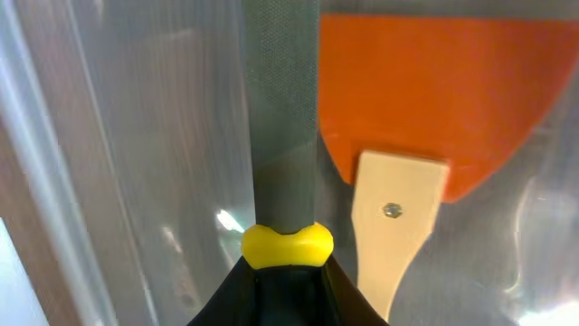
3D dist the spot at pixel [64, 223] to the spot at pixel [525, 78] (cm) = 31.2
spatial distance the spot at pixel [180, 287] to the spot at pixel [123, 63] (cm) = 16.2
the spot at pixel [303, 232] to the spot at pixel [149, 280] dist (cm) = 20.1
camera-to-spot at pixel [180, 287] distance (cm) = 22.3
